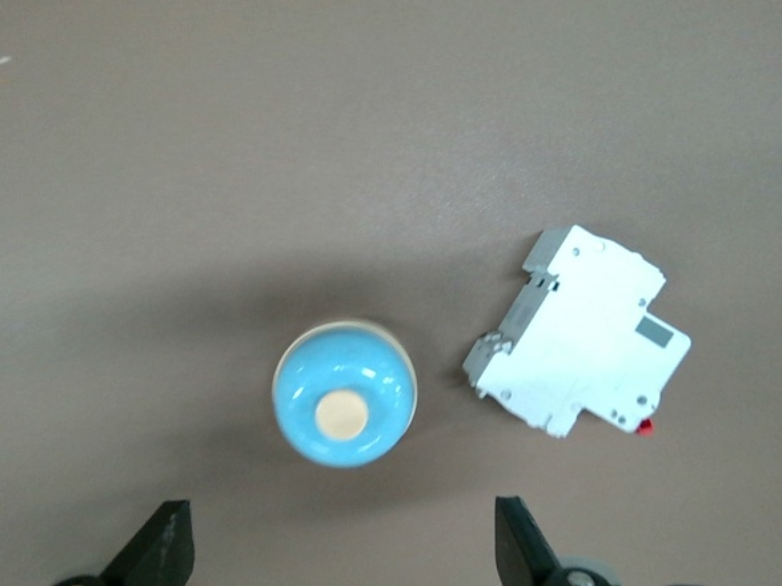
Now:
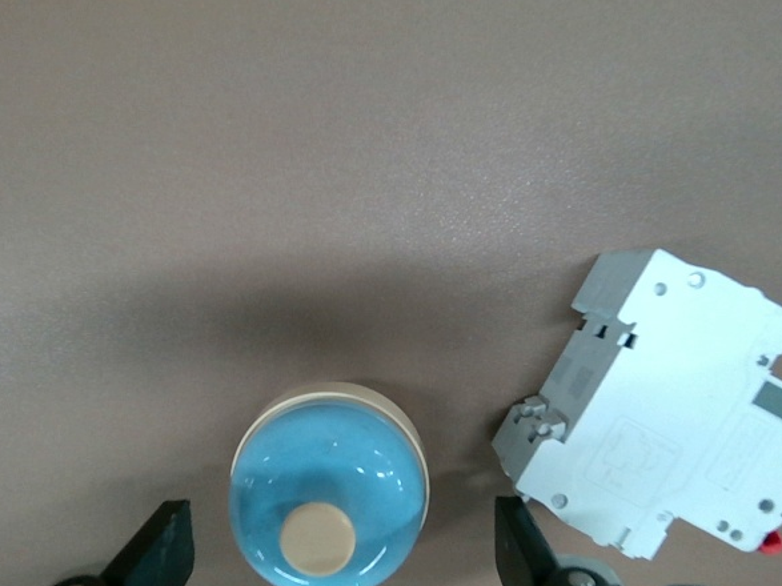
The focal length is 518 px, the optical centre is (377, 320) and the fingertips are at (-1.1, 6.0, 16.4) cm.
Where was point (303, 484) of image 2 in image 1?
[331, 379]
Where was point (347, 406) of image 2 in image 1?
[357, 331]
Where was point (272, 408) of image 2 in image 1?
[301, 336]
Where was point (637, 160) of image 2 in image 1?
[571, 164]
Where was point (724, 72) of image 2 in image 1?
[633, 104]
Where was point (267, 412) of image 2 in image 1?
[297, 339]
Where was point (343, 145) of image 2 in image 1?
[360, 144]
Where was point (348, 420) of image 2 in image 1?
[359, 339]
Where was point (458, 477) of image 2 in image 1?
[438, 389]
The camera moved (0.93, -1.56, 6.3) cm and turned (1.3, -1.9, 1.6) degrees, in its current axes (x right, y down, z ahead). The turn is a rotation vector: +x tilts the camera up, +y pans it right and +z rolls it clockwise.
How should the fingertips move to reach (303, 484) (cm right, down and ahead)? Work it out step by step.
Match in image 1: (331, 379)
Lens distortion: small
Without the rotation = (331, 379) rotated by (-1.3, 1.9, -1.6) degrees = (350, 392)
Shift in y = 392 - 484 = -92 px
Pixels from centre = 392 - 320 = 72 px
Depth = (focal length * move down - pixels from centre * move ahead) / shift = (518 * (-1.56) - 72 * 6.3) / (-92) = (-808.08 - 453.6) / (-92) = -1261.68 / (-92) = 13.7 cm
Right of the camera = (x - centre x) * depth / focal length = (303 - 377) * 13.7 / 518 = -2.0 cm
Down from the camera = (y - centre y) * depth / focal length = (484 - 320) * 13.7 / 518 = 4.3 cm
From the fingertips = (right, down, depth) - fingertips = (-2.0, 4.3, 13.7) - (-1.1, 6.0, 16.4) = (-0.9, -1.7, -2.7) cm
Between the fingers? no
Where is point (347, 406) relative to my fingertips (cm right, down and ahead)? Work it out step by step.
Match in image 1: (357, 331)
Lens distortion: small
Without the rotation = (357, 331) rotated by (-1.3, 1.9, -1.6) degrees = (375, 343)
Shift in y = 343 - 406 = -63 px
Pixels from centre = 343 - 320 = 23 px
Depth = (focal length * move down - pixels from centre * move ahead) / shift = (518 * (-1.56) - 23 * 6.3) / (-63) = (-808.08 - 144.9) / (-63) = -952.98 / (-63) = 15.1 cm
Right of the camera = (x - centre x) * depth / focal length = (347 - 377) * 15.1 / 518 = -0.9 cm
Down from the camera = (y - centre y) * depth / focal length = (406 - 320) * 15.1 / 518 = 2.5 cm
From the fingertips = (right, down, depth) - fingertips = (-0.9, 2.5, 15.1) - (-1.1, 6.0, 16.4) = (0.2, -3.5, -1.3) cm
Between the fingers? no
